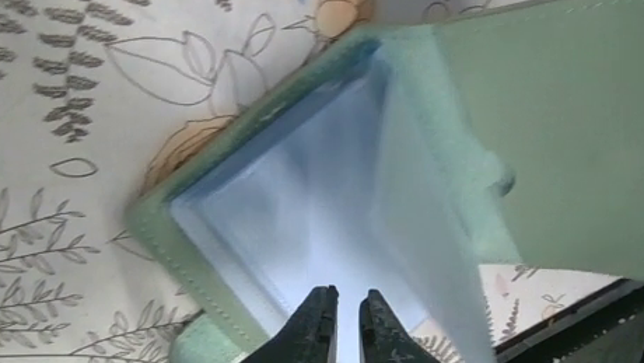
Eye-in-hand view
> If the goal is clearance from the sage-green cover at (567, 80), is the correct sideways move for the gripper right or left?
Left.
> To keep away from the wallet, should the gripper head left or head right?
Left.
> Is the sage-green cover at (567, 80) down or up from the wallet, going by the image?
Up.
